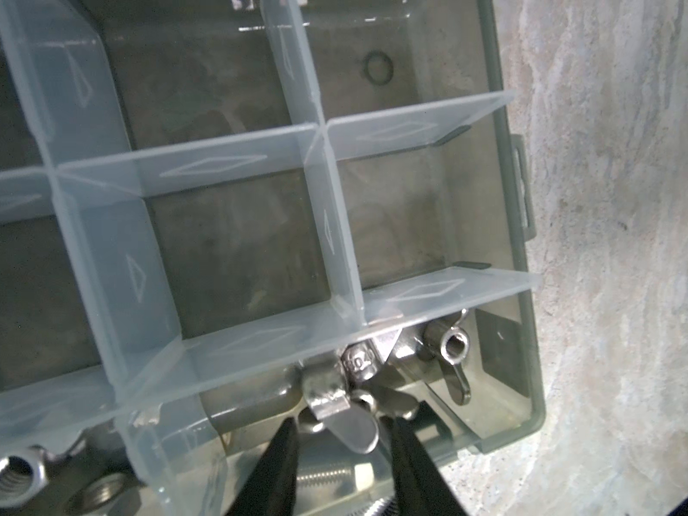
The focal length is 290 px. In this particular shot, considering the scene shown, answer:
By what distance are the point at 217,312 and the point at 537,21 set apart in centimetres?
23.3

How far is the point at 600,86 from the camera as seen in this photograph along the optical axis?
18.3 centimetres

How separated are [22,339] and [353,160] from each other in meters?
0.161

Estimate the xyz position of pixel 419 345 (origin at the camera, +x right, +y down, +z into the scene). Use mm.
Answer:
(42, 46, 161)

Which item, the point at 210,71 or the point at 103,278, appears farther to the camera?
the point at 210,71

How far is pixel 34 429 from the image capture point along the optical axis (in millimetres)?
78

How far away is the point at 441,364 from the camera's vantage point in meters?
0.157

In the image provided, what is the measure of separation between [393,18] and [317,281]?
12.9cm

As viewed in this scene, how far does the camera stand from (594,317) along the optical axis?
7.54 inches

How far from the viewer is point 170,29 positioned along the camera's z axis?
125 millimetres

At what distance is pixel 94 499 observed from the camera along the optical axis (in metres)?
0.113

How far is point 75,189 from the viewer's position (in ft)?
0.259

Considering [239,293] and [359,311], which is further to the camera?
[239,293]

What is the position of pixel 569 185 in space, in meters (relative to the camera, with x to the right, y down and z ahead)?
(0.141, -0.042, 0.182)

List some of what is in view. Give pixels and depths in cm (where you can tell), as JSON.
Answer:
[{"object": "nuts", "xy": [324, 392], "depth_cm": 12.8}, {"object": "divider", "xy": [279, 345]}]

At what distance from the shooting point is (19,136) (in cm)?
11.7

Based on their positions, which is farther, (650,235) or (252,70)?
(650,235)

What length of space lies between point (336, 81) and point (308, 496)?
173mm
